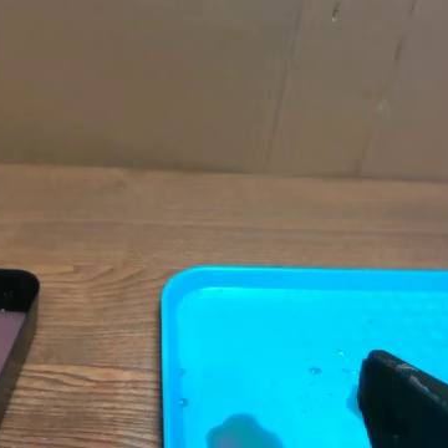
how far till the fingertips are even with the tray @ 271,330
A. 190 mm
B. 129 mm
A
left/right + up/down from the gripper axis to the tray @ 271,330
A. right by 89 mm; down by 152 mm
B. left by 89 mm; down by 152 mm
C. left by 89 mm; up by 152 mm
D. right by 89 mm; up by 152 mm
A
